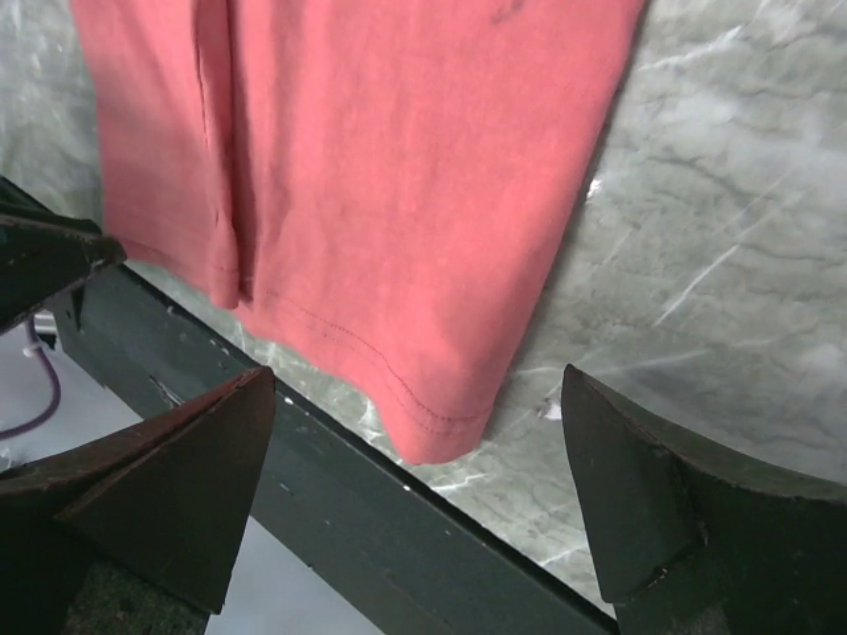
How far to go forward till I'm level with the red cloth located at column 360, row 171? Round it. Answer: 8 cm.
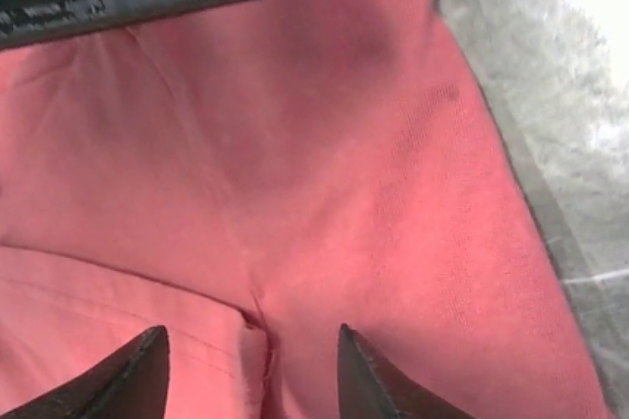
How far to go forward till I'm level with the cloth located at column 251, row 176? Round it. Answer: 5 cm.
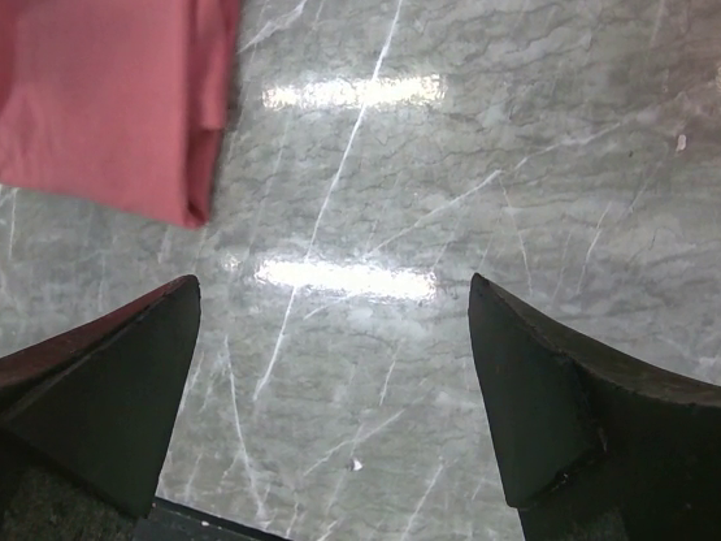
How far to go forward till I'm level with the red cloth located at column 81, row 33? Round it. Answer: 23 cm.
